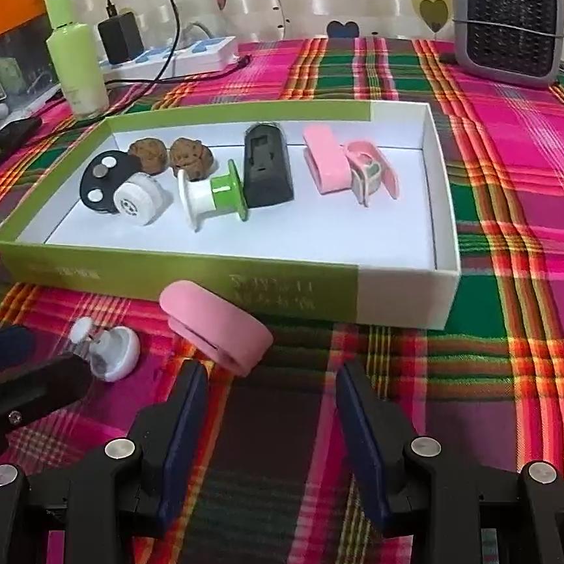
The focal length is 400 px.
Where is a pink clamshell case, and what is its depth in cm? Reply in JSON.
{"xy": [215, 331], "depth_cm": 14.7}
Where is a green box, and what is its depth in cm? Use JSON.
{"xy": [124, 271], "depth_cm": 17.5}
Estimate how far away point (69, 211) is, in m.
0.257
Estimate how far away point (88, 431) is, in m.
0.147
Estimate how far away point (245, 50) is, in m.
0.477
